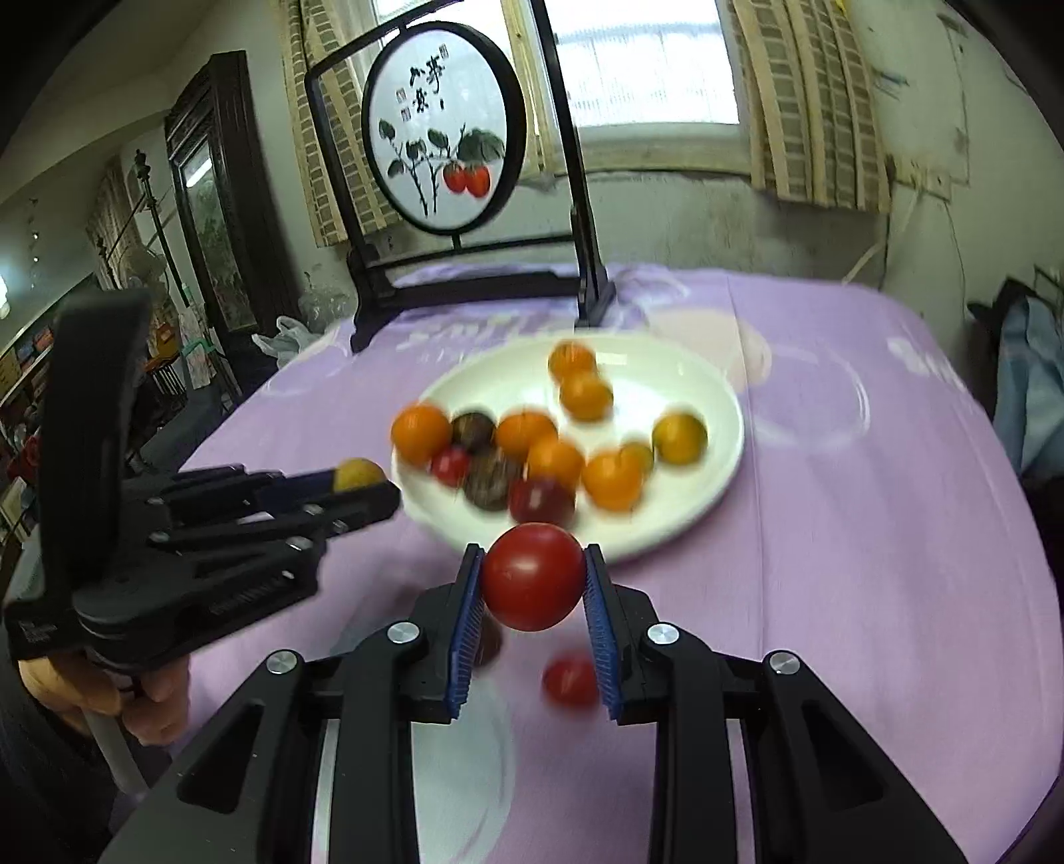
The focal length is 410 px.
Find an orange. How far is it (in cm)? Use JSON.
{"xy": [419, 430], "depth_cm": 27.1}
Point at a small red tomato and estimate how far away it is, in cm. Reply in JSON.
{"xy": [570, 685], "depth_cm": 15.9}
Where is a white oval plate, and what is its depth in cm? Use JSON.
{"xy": [656, 376], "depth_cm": 33.6}
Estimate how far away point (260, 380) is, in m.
1.550
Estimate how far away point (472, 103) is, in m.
0.309
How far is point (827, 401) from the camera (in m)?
0.279
